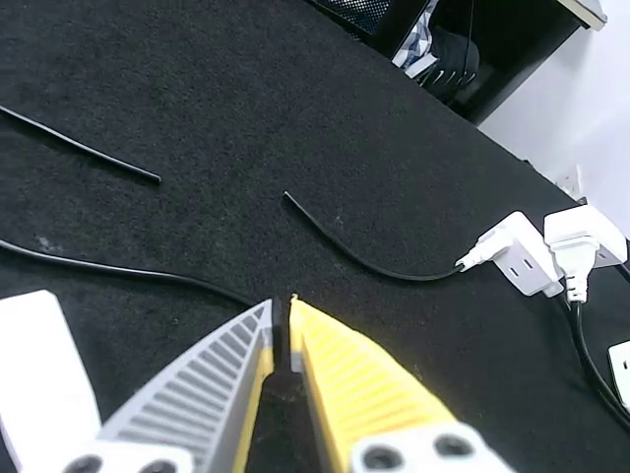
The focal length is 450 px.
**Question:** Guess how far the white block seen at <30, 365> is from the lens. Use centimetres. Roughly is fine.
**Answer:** 12

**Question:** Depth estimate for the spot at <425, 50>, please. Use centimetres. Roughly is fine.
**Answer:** 78

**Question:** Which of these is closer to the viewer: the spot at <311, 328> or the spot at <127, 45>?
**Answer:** spot at <311, 328>

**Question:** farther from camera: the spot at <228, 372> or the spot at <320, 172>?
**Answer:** spot at <320, 172>

